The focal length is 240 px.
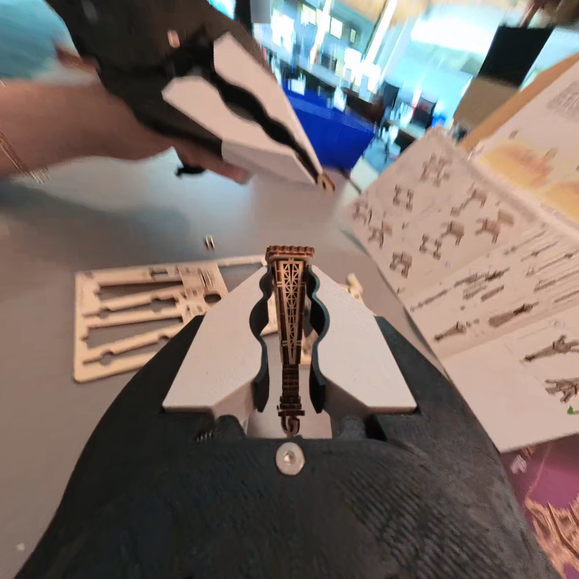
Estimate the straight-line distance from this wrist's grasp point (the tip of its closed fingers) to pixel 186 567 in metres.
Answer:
0.130

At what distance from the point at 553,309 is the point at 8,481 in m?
0.401

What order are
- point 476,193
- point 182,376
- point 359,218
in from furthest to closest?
1. point 359,218
2. point 476,193
3. point 182,376

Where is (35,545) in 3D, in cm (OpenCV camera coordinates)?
(-10.8, 10.9, 10.3)

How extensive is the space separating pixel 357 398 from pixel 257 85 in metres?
0.187

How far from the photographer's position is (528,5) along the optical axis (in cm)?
458.9

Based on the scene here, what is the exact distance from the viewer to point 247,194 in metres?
0.374

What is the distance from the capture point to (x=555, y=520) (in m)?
0.166

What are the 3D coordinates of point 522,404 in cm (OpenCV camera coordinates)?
(19.7, 9.7, 20.5)

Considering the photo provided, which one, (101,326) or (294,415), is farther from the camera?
(101,326)

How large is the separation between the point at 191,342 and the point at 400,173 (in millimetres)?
365

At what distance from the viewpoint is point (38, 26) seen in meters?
2.937

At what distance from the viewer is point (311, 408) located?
0.183m

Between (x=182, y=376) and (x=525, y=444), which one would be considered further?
(x=525, y=444)

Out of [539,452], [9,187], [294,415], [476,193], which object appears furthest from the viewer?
[476,193]

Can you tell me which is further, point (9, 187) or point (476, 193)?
point (476, 193)

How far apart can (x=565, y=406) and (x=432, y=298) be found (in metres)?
0.137

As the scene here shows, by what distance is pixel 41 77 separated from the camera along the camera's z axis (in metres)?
0.420

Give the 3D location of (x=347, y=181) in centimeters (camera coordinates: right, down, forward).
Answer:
(13.8, -25.9, 58.1)

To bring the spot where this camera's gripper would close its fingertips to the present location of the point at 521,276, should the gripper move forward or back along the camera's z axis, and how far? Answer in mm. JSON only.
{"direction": "forward", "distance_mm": 95}

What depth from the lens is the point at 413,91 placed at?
15.115 ft

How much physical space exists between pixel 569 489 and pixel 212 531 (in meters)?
0.295

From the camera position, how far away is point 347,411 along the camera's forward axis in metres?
0.067

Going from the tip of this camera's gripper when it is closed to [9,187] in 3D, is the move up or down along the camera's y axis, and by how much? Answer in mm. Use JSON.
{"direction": "up", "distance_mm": 81}

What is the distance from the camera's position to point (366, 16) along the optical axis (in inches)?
181.32

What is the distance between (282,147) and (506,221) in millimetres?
275

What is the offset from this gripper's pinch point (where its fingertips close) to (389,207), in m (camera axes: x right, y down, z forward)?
(0.144, -0.104, 0.198)
